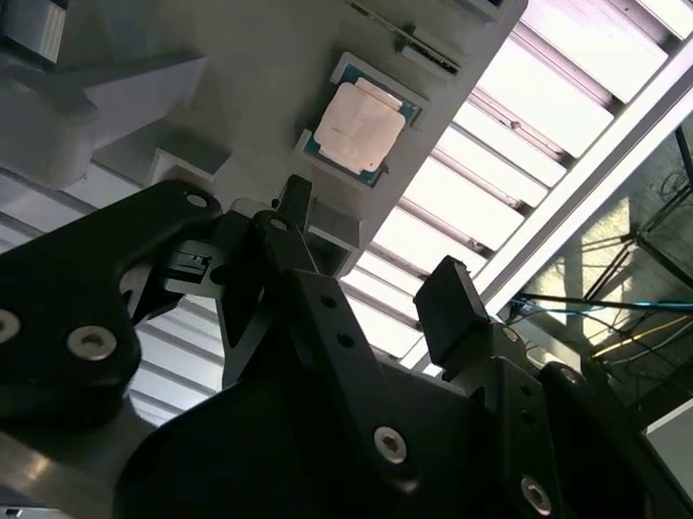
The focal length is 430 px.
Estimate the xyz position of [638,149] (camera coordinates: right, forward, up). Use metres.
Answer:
(0.185, 0.267, 0.068)

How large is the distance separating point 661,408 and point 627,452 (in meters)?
1.353

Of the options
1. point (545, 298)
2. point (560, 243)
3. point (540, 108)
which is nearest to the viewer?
point (540, 108)

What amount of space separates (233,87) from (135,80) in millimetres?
86

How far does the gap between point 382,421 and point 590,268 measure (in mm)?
1389

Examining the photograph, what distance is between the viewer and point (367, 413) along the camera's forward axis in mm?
65

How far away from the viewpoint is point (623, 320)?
4.411 ft

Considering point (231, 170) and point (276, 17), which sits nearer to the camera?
point (276, 17)

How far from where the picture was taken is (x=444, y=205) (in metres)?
0.290

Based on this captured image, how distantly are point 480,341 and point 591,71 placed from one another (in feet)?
0.705

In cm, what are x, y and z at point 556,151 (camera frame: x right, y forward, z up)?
(13.5, 27.2, 6.8)

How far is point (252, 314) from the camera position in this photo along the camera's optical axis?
3.97 inches

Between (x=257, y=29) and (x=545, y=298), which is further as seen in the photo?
(x=545, y=298)

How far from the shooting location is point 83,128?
0.130 m

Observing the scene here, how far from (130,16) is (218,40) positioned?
0.049 m

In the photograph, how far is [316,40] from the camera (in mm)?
236

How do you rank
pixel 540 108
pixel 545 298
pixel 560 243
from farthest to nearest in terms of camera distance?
pixel 545 298 → pixel 560 243 → pixel 540 108

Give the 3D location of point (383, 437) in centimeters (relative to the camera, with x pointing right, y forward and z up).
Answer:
(0.6, 6.3, -2.7)

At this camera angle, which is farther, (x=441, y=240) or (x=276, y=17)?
(x=441, y=240)

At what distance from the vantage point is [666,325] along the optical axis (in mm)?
1350

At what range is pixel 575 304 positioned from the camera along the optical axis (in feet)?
4.138

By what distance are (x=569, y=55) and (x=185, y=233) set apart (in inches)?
9.73

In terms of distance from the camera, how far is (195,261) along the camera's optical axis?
10.0cm
